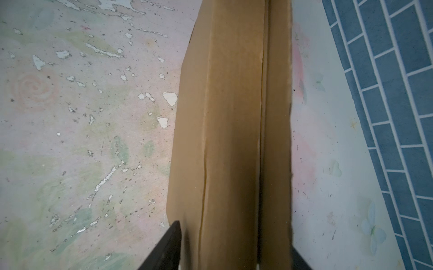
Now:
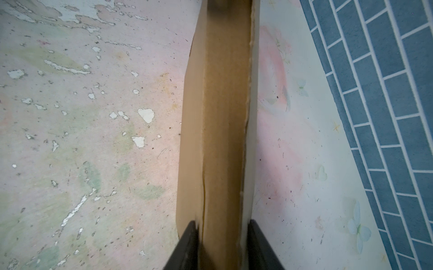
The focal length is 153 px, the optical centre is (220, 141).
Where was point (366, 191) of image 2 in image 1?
[383, 193]
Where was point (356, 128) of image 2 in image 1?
[374, 127]
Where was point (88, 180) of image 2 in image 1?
[117, 153]
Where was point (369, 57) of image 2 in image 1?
[392, 52]
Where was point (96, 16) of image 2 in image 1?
[130, 5]
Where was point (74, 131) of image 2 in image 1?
[107, 108]
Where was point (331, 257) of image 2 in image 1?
[343, 254]
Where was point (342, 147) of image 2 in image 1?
[359, 145]
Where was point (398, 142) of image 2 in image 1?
[420, 142]
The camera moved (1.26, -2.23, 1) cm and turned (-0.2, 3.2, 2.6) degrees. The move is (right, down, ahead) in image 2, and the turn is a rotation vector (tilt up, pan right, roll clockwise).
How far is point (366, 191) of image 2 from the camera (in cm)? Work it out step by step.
Same point in image 1: (383, 193)
Lens distortion: small
With the camera's turn undone = (383, 193) rotated by (0.2, -3.2, -2.6) degrees = (368, 183)
Disparity in y = 183 - 191 = -8 px, too small to triangulate
Estimated depth ≈ 46.1 cm
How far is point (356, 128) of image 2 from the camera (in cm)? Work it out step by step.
Same point in image 1: (374, 127)
Lens distortion: small
With the camera's turn undone = (374, 127) rotated by (0.2, -3.2, -2.6) degrees = (357, 121)
Disparity in y = 121 - 128 = -7 px, too small to triangulate
Estimated depth ≈ 42.9 cm
